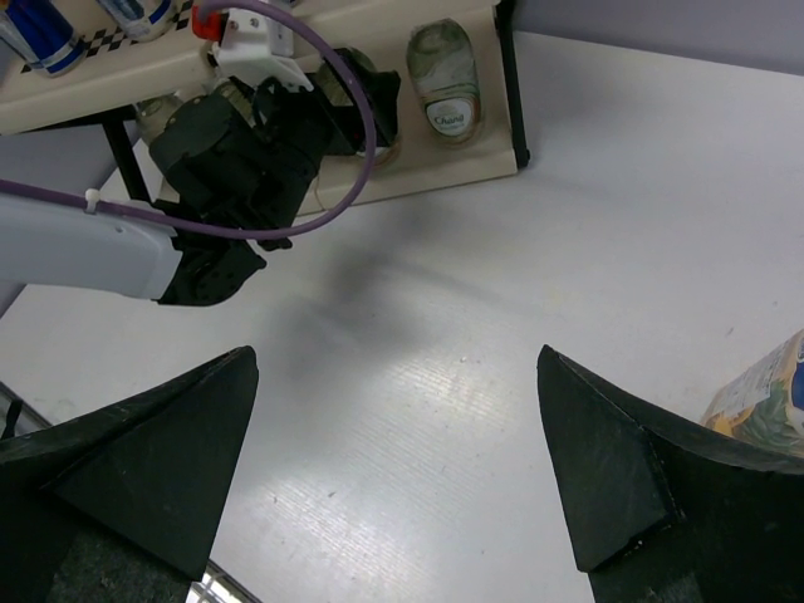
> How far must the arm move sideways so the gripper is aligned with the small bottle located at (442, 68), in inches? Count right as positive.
1.2
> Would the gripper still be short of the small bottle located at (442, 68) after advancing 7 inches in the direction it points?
Yes
